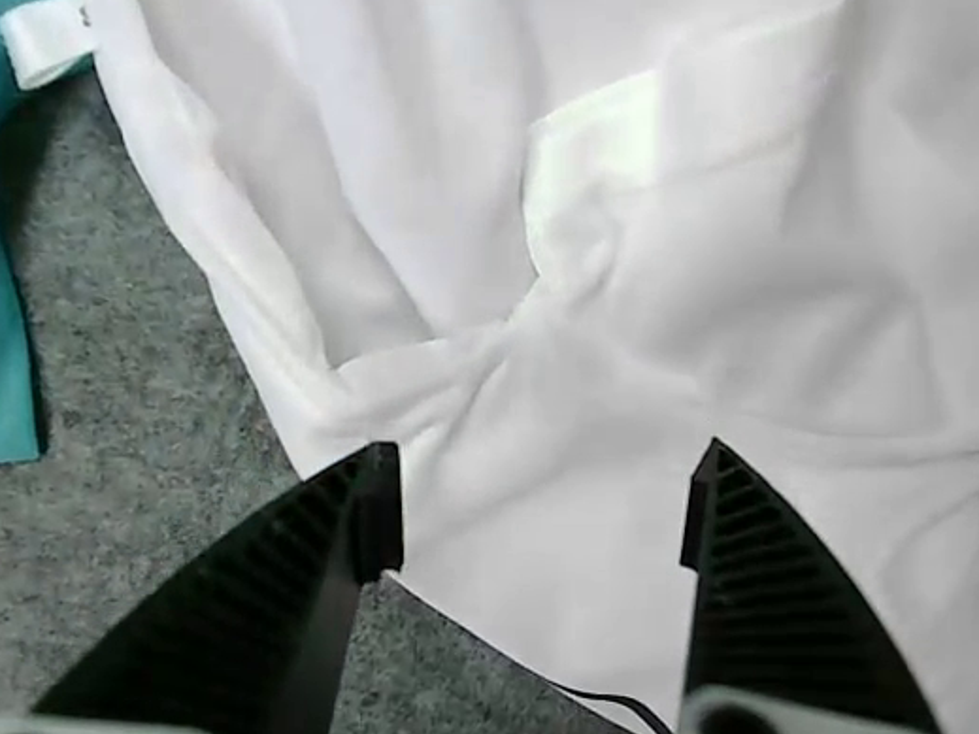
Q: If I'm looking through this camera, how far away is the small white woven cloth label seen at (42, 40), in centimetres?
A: about 16.6 cm
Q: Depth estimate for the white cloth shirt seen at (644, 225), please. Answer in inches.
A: about 7.1 in
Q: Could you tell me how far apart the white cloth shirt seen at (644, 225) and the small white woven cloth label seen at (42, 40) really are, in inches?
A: about 4.9 in
